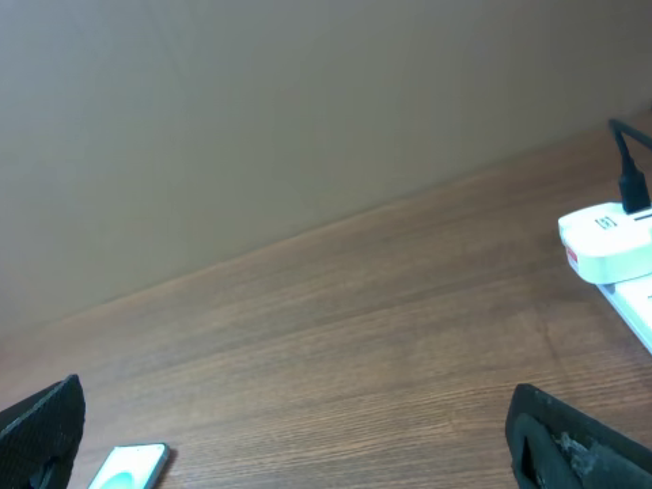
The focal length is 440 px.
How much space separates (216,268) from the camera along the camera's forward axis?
67.0cm

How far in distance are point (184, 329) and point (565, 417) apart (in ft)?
1.704

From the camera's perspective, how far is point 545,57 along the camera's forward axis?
1.740 feet

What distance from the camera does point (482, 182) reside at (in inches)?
21.94

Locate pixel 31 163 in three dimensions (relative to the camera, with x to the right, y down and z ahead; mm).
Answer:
(-438, -120, 623)

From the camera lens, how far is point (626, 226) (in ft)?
0.977

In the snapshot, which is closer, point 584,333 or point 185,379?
point 584,333

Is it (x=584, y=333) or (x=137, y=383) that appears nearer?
(x=584, y=333)

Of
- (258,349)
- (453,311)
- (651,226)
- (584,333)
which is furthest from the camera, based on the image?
(258,349)

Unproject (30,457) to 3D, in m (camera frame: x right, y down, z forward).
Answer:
(-0.052, 0.037, 0.073)

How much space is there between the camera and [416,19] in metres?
0.517

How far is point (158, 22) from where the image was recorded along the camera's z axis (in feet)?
1.729

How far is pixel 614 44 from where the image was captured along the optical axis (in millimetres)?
520

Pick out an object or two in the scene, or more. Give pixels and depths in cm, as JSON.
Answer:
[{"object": "white adapter", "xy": [616, 231], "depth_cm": 29.9}]

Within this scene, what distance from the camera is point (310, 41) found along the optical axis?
1.745 feet

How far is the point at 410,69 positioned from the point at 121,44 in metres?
0.365

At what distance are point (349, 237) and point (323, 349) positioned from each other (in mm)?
207

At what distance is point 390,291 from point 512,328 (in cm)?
12.7
